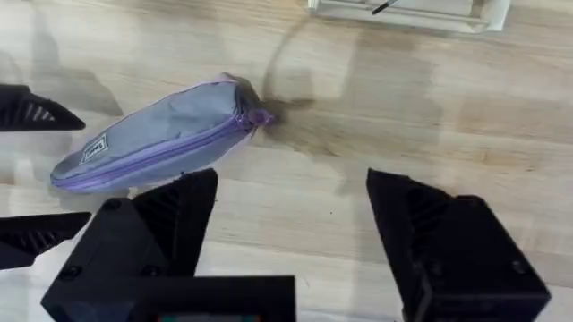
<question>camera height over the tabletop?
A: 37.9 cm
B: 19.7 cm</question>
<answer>A</answer>
